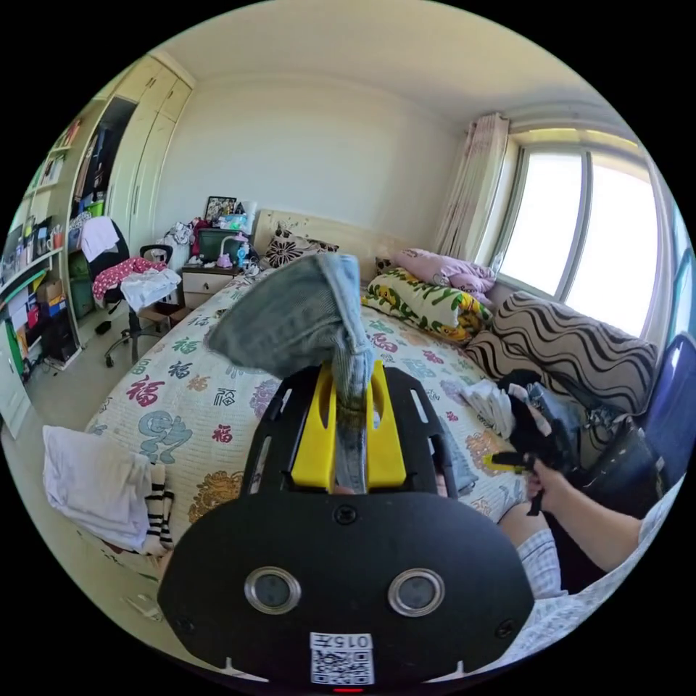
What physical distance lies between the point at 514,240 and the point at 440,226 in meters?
0.878

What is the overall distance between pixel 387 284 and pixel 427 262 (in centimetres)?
37.6

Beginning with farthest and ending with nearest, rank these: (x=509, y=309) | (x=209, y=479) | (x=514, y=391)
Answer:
(x=509, y=309) > (x=514, y=391) > (x=209, y=479)

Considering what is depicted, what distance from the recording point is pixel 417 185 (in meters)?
1.866

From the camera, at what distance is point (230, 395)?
52.2cm

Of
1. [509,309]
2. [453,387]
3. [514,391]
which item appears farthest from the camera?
[509,309]

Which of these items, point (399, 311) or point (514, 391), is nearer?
point (514, 391)

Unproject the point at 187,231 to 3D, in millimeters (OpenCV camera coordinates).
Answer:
(-1611, -1218, 1388)

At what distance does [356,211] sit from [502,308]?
6.021 feet

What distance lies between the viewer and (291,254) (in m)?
1.755

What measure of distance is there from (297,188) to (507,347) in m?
2.485

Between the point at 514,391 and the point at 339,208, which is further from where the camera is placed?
the point at 339,208

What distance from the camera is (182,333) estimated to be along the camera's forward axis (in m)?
0.705

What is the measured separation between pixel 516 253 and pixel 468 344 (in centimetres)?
109.7

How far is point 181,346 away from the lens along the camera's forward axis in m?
0.635

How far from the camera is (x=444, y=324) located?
4.141 feet

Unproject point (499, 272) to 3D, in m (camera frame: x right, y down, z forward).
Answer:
(1.355, -0.750, 1.459)

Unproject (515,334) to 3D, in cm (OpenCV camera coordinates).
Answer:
(101.8, -12.6, 101.1)

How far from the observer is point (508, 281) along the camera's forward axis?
1308 millimetres

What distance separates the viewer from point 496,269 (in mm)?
1451

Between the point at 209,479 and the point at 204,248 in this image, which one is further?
the point at 204,248

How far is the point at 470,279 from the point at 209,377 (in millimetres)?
1624

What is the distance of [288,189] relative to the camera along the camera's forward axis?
1744mm
